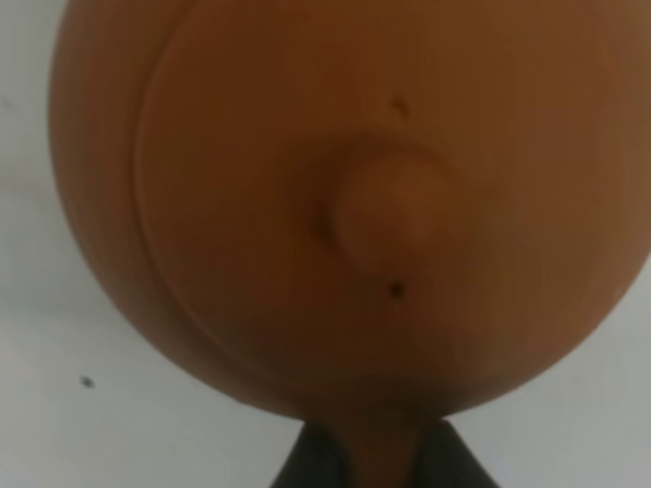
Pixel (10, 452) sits 204 millimeters from the camera.
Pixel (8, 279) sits 179 millimeters from the camera.
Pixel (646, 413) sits 203 millimeters from the camera.
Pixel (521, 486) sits 216 millimeters from the camera.
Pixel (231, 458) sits 205 millimeters from the camera.
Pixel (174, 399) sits 194 millimeters from the camera.
